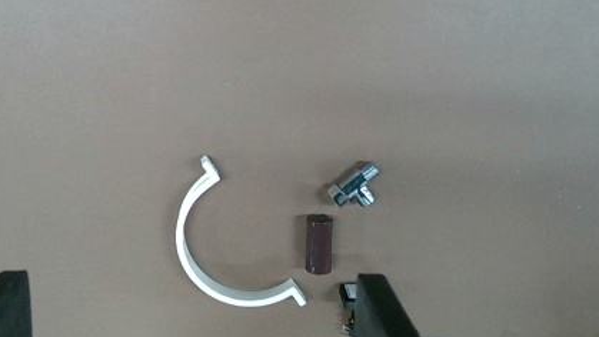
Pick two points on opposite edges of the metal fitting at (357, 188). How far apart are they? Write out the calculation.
Actual size ≈ 4.1 cm
Edge pixels: (348, 175), (369, 205)
Apparent size = √((369 - 348)² + (205 - 175)²) = 37 px
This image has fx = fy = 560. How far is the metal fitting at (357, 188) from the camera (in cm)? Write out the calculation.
Distance = focal length × actual size / apparent size = 560 × 4.1 / 37 = 62.1 cm
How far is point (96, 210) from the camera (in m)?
0.625
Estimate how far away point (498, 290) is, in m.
0.642
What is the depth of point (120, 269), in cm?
63.3
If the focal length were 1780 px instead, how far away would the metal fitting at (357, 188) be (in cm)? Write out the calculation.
Distance = focal length × actual size / apparent size = 1780 × 4.1 / 37 = 197.2 cm
